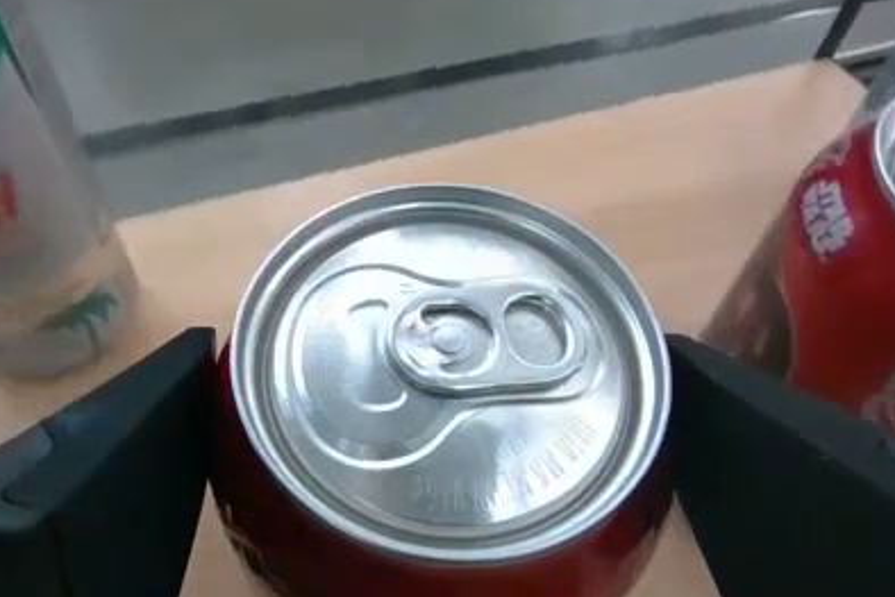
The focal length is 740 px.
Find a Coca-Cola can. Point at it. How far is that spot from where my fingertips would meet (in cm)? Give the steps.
Where the fingertips would meet: at (438, 365), depth ≈ 11.0 cm
Coca-Cola can: at (441, 489), depth ≈ 8.0 cm
Ahead = object depth - fingertip depth = 8.0 - 11.0 = -3.0 cm
Right of the fingertips ≈ -0.2 cm
Down from the fingertips ≈ 0.8 cm
Straight-line distance = √(ahead² + right² + down²) = √((-3.0)² + (-0.2)² + 0.8²) = 3.1 cm
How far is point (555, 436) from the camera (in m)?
0.084
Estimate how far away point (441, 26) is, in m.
1.899
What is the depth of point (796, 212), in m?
0.144
